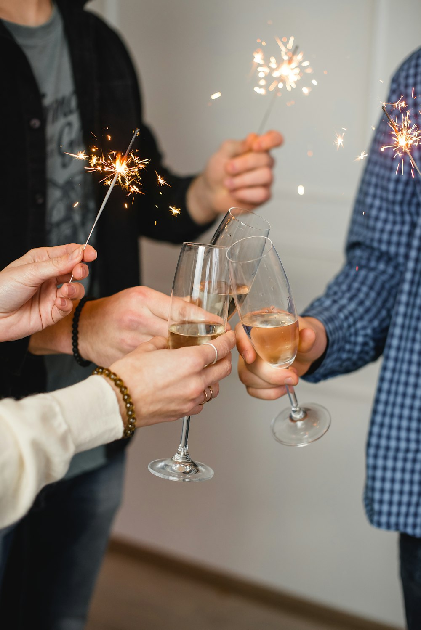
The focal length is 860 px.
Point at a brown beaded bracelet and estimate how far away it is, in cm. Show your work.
Location: (125, 398)
Edge pixels: (106, 367), (134, 432)
Size in pixels = sqrt((134 - 106)**2 + (432 - 367)**2) = 71 px
Real size ~ 6.6 cm
Depth = focal length * real size / size in pixels = 860 * 6.6 / 71 = 79.9 cm
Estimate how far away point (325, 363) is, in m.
1.096
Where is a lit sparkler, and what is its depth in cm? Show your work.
Location: (120, 176)
Edge pixels: (69, 281), (139, 130)
Size in pixels = sqrt((139 - 69)**2 + (281 - 130)**2) = 166 px
Real size ~ 16.9 cm
Depth = focal length * real size / size in pixels = 860 * 16.9 / 166 = 87.6 cm
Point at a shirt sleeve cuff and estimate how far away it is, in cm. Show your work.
Location: (90, 412)
Edge pixels: (77, 383), (105, 443)
Size in pixels = sqrt((105 - 77)**2 + (443 - 383)**2) = 66 px
Real size ~ 6.0 cm
Depth = focal length * real size / size in pixels = 860 * 6.0 / 66 = 78.2 cm
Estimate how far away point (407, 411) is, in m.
1.064
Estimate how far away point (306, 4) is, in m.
1.031
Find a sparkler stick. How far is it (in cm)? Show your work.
Location: (110, 191)
Edge pixels: (70, 281), (137, 128)
Size in pixels = sqrt((137 - 70)**2 + (281 - 128)**2) = 167 px
Real size ~ 16.1 cm
Depth = focal length * real size / size in pixels = 860 * 16.1 / 167 = 82.9 cm
